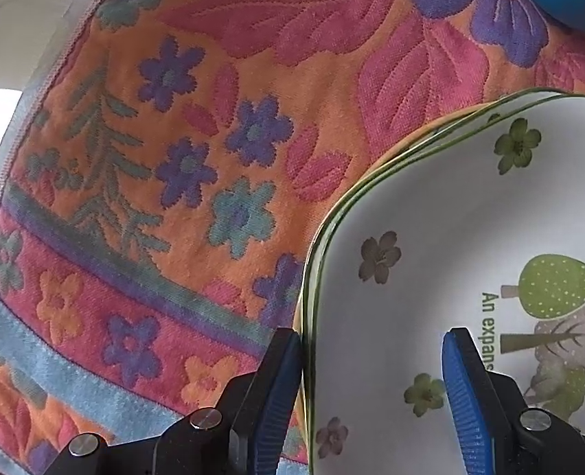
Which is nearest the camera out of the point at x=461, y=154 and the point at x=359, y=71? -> point at x=461, y=154
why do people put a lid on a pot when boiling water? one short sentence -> a lid traps heat so the water boils faster.
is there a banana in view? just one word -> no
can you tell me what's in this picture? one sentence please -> a robot gripper's dark fingers are at the edge of a stack of white plates with green rims and flower and tree designs, sitting on a colorful floral cloth.
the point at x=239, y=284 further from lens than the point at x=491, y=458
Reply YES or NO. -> YES
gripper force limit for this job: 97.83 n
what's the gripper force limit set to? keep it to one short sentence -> the gripper force limit is 97.83 n.
